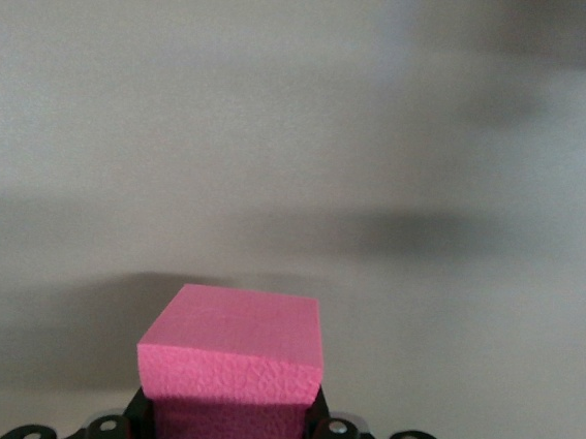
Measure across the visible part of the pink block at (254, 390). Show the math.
True span: about 5.5 cm
Endpoints: (144, 389), (317, 392)
Apparent span = sqrt((317 - 144)^2 + (392 - 389)^2) = 173 px
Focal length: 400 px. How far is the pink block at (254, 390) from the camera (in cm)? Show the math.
Distance = focal length * true span / apparent span = 400 * 5.5 / 173 = 12.7 cm
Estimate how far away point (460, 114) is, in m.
0.26
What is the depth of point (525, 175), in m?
0.28
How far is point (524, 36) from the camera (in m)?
0.26
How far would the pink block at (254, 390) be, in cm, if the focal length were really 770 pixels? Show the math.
Distance = focal length * true span / apparent span = 770 * 5.5 / 173 = 24.5 cm
